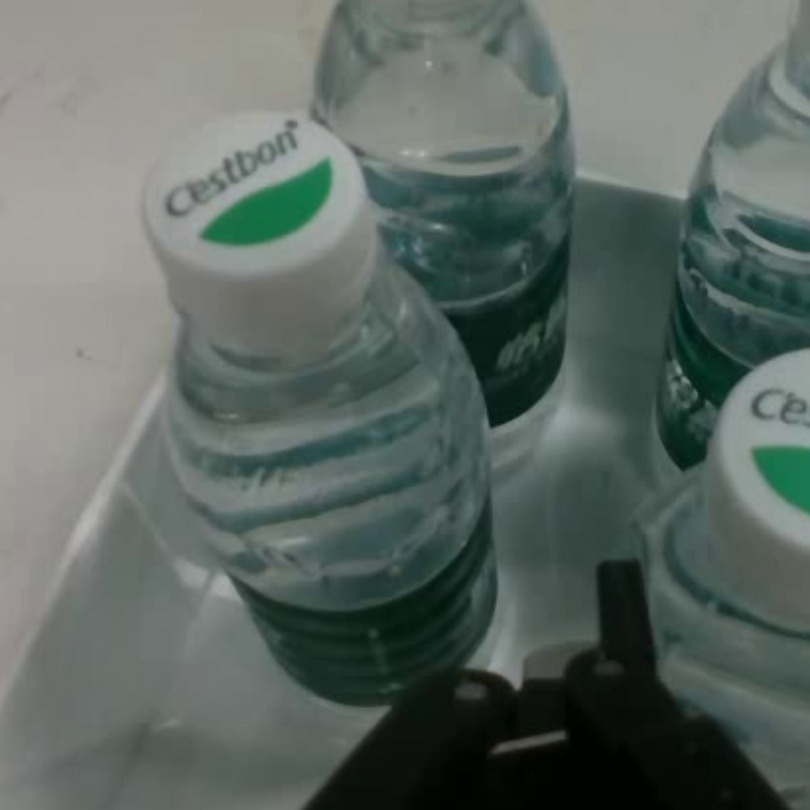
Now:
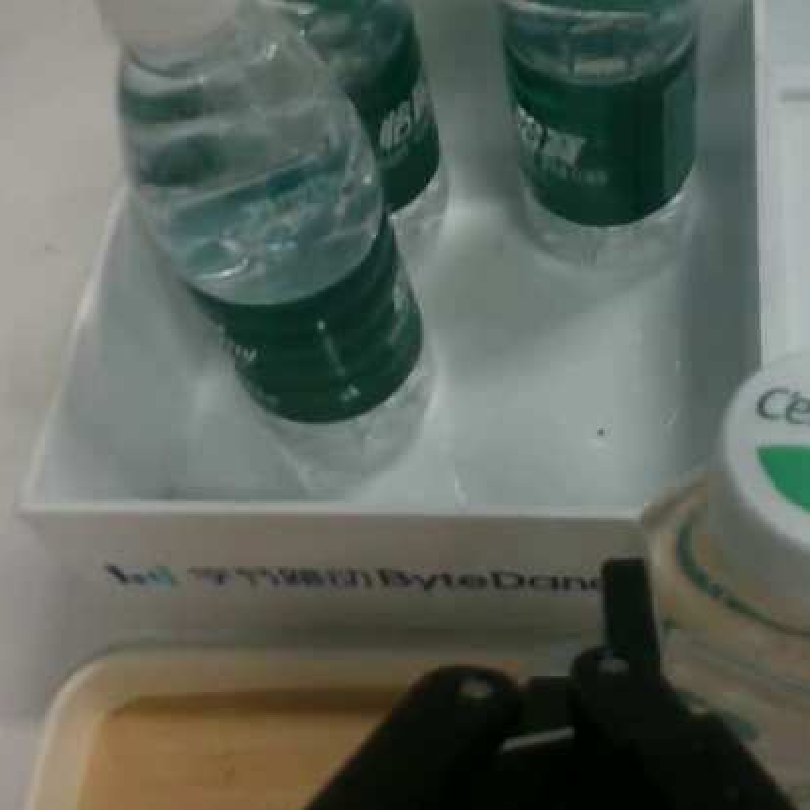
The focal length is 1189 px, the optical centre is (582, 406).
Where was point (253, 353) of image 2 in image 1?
[283, 635]
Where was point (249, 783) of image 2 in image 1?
out of view
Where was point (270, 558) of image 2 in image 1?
out of view
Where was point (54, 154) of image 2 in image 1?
[114, 236]
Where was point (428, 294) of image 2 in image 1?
[509, 518]
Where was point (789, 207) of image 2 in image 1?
out of view
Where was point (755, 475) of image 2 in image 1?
moved
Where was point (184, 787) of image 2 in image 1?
out of view
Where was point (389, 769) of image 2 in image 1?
on the gripper
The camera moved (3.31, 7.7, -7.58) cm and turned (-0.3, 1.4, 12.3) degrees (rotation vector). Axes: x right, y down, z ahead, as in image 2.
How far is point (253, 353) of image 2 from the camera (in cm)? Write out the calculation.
In image 1: (283, 635)
Lens distortion: small
Corrected for the turn = (283, 635) rotated by (0.3, -1.4, -12.3) degrees = (308, 692)
Disparity in y = 692 - 353 = 339 px
Pixels from centre = 692 - 406 = 286 px
Depth = (focal length * move down - pixels from centre * move ahead) / disparity = (1189 * 7.7 - 286 * (-7.58)) / 339 = (9155.3 - (-2167.88)) / 339 = 11323.18 / 339 = 33.4 cm
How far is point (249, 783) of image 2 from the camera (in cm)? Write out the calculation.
In image 1: out of view, so can't triangulate
Depth by eye ~ 34.3 cm
